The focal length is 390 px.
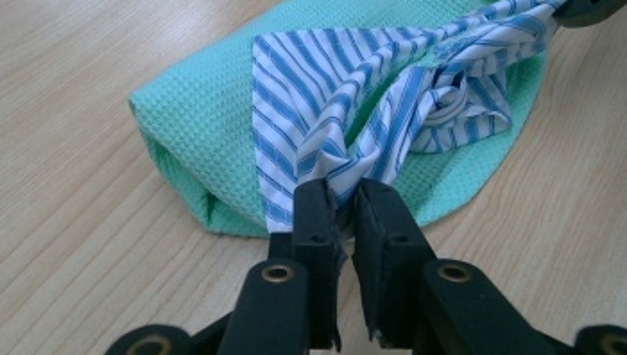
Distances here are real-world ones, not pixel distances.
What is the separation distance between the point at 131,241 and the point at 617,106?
0.21 metres

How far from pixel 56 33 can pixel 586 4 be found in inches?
9.67

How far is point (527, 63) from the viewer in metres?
0.18

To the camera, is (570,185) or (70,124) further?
(70,124)

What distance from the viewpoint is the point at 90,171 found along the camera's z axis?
16.5cm

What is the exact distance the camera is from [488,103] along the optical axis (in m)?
0.16

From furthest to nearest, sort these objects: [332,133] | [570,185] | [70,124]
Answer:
[70,124] > [570,185] > [332,133]

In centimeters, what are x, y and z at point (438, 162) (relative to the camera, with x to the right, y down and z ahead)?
(4.9, -0.6, 15.7)

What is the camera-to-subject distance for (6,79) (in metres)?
0.19

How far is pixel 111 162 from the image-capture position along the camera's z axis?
0.548ft

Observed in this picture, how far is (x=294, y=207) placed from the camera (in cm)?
9.0

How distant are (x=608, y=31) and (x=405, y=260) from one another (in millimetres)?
193

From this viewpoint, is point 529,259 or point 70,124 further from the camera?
point 70,124

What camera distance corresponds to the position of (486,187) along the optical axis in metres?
0.15

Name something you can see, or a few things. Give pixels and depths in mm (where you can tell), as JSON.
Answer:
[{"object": "striped cloth", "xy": [369, 110]}, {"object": "green towel", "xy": [199, 110], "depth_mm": 136}]

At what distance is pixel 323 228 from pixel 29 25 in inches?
9.09

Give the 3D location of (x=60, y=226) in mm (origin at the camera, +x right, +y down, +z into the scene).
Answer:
(-102, 20, 152)

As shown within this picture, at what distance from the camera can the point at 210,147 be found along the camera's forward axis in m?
0.14
